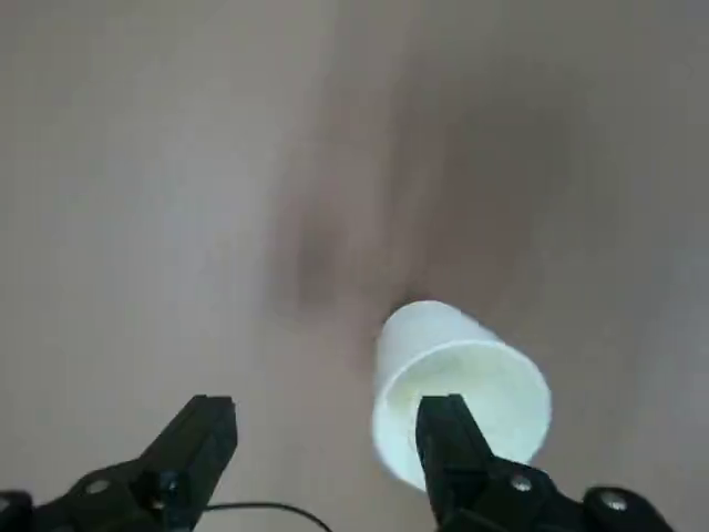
Estimate how far from the lens the spot at pixel (238, 238) is. 0.242 metres
I'm wondering how far the spot at pixel (150, 128) is from the spot at pixel (594, 104). 0.242 metres
which one is more distant the spot at pixel (328, 177) or the spot at pixel (604, 468) the spot at pixel (604, 468)
Which of the spot at pixel (150, 128) and the spot at pixel (105, 418) is at the greater distance from the camera? the spot at pixel (105, 418)
Depth of the spot at pixel (594, 104) from the viewer? 0.236 metres
What is the distance between the camera and the spot at pixel (52, 411)? 0.261 metres
